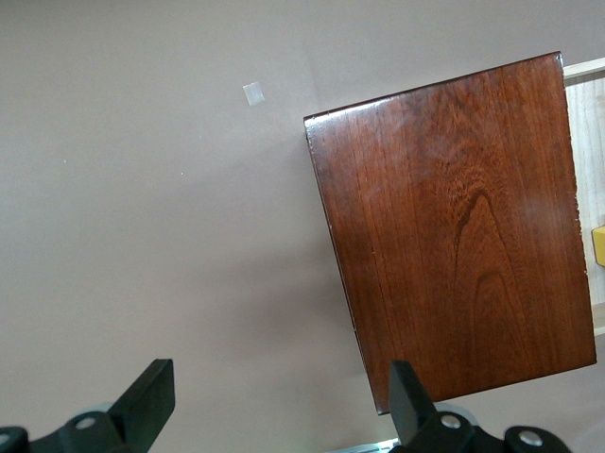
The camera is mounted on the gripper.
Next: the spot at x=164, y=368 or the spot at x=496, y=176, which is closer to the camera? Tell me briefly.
That would be the spot at x=164, y=368.

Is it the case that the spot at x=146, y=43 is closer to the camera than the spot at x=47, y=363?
Yes.

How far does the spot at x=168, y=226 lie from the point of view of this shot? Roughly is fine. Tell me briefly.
23 in.

